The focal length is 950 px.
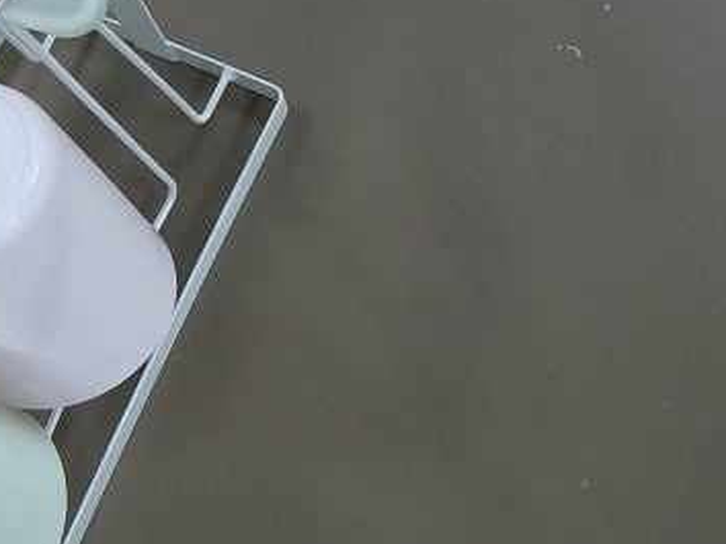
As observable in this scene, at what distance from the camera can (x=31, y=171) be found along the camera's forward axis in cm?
24.8

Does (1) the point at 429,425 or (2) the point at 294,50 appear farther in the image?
(2) the point at 294,50

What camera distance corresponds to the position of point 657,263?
0.393m

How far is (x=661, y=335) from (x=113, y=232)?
224mm

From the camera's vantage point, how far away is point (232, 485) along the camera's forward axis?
383mm

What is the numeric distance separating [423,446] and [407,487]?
0.68 inches

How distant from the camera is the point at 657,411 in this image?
379 millimetres

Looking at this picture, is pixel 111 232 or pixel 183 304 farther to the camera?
pixel 183 304

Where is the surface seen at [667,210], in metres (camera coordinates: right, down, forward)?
(0.130, -0.026, 0.398)

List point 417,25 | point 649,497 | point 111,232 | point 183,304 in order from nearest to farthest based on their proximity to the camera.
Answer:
1. point 111,232
2. point 649,497
3. point 183,304
4. point 417,25

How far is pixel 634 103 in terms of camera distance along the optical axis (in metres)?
0.411

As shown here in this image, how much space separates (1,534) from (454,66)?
0.262 metres

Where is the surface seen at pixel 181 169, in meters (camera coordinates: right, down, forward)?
(-0.077, -0.044, 0.415)

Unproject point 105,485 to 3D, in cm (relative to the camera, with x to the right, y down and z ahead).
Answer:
(-10.2, 8.5, 38.6)

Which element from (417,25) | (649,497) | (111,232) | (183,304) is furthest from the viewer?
(417,25)

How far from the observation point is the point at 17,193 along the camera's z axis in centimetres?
24.6

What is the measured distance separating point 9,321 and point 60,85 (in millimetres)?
191

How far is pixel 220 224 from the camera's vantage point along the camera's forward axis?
1.306ft

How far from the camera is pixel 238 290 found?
1.319 ft

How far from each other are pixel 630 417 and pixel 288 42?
0.219 metres

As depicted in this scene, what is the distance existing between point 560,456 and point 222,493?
135 millimetres

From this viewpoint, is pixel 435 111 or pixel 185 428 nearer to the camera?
pixel 185 428

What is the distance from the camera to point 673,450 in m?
0.374
